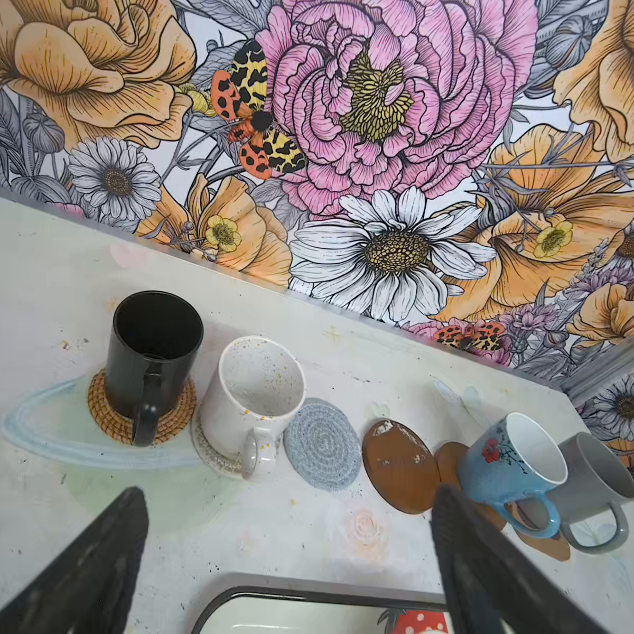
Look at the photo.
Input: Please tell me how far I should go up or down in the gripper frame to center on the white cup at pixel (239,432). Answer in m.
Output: Down 0.15 m
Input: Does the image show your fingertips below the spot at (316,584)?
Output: No
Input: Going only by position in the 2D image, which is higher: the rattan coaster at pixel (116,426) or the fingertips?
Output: The rattan coaster at pixel (116,426)
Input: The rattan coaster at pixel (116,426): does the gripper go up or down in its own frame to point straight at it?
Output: Down
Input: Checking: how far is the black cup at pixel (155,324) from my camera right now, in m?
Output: 0.37 m
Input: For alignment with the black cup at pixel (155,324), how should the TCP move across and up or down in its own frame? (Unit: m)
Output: Left 0.14 m, then down 0.10 m
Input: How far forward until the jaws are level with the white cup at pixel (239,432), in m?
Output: 0.18 m
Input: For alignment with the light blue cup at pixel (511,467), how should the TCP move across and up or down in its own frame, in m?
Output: Right 0.25 m, then down 0.25 m
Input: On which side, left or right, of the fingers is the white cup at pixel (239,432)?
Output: Left
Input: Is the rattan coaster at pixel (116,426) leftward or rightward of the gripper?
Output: Left
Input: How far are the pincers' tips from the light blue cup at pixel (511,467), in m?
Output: 0.42 m
